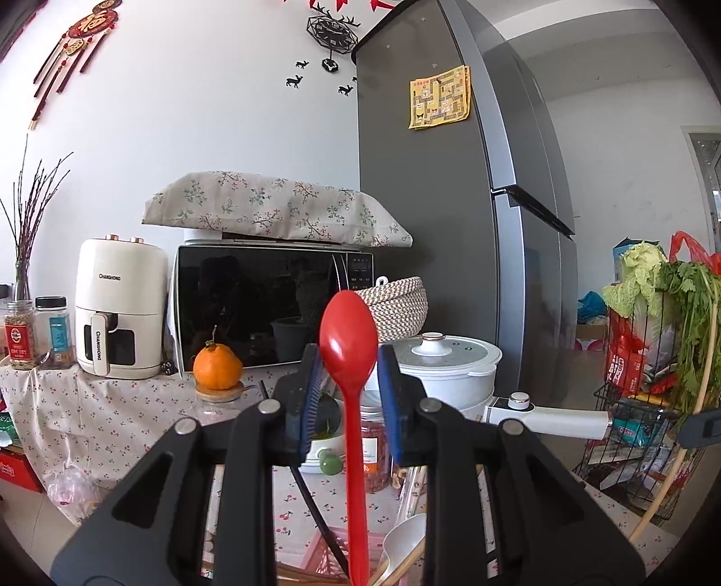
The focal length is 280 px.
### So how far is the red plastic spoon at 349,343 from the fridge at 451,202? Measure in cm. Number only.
66.5

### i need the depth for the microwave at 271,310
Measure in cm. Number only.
54.5

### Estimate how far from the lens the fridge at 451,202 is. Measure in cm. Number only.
67.9

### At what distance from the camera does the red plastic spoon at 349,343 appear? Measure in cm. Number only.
12.2

